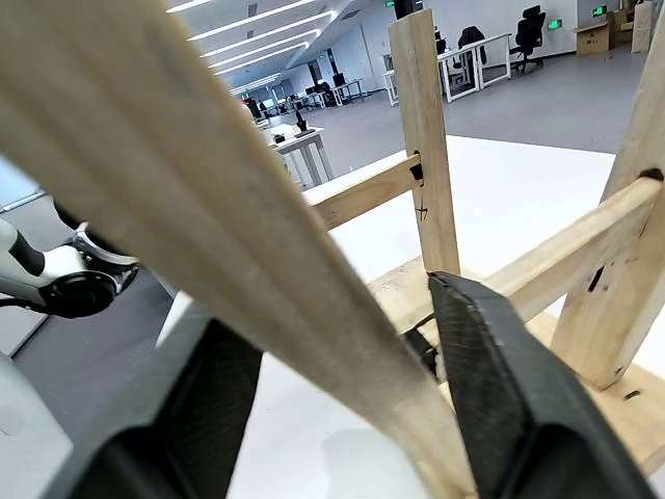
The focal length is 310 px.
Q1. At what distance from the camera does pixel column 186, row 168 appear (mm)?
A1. 61 mm.

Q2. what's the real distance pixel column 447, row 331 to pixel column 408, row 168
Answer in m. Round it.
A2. About 0.20 m apart.

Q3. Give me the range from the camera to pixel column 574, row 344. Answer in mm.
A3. 210 mm.

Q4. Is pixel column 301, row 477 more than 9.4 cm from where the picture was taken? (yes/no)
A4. Yes.

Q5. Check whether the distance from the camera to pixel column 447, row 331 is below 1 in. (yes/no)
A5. No.

